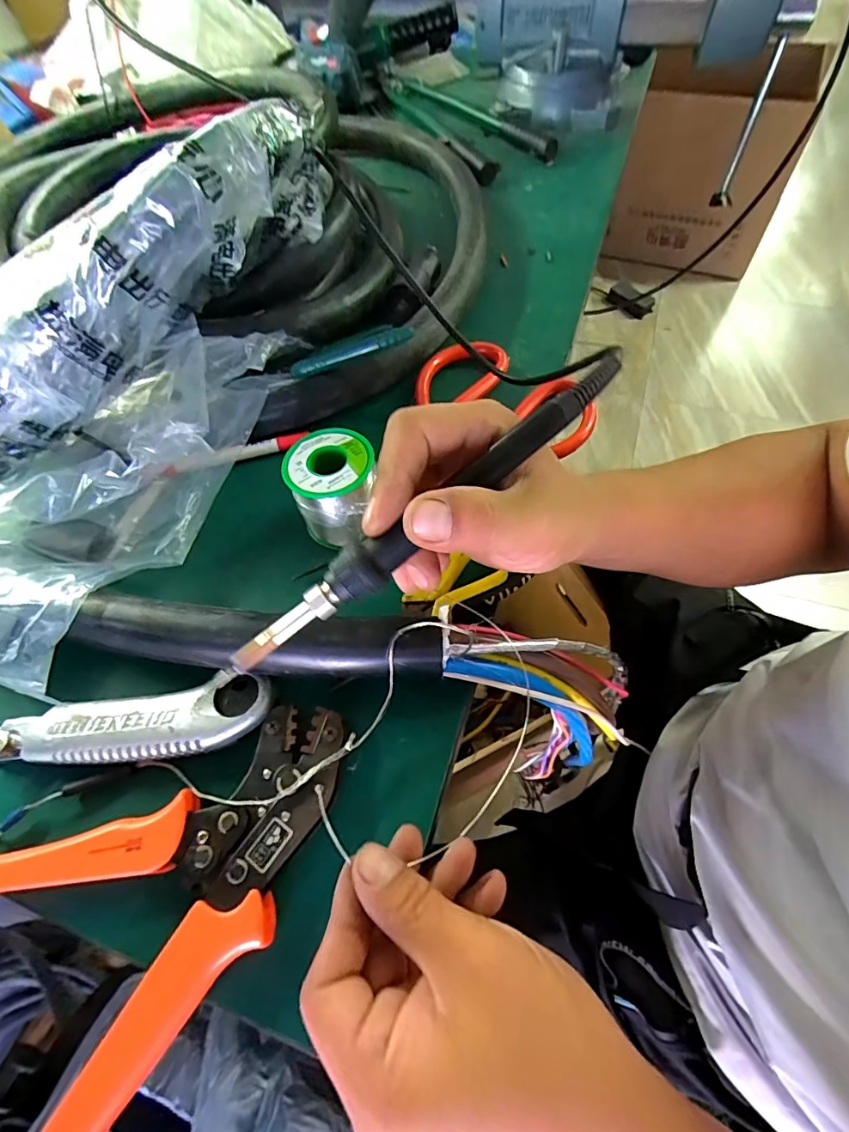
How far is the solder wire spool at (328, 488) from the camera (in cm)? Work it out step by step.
Edge pixels: (333, 427), (333, 548)
Actual size across the view ≈ 7.6 cm
Size in pixels = 548 − 427 = 121 px
Focal length ≈ 490 px
Distance from the camera = focal length × actual size ÷ size in pixels = 490 × 7.6 ÷ 121 = 30.8 cm
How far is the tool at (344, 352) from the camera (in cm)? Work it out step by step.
Edge pixels: (290, 372), (410, 328)
Actual size across the view ≈ 9.2 cm
Size in pixels = √((410 − 290)² + (372 − 328)²) = 128 px
Distance from the camera = focal length × actual size ÷ size in pixels = 490 × 9.2 ÷ 128 = 35.2 cm
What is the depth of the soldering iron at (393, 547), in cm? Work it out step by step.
Edge pixels: (232, 668), (613, 379)
Actual size across the view ≈ 19.0 cm
Size in pixels = √((613 − 232)² + (668 − 379)²) = 478 px
Distance from the camera = focal length × actual size ÷ size in pixels = 490 × 19.0 ÷ 478 = 19.5 cm
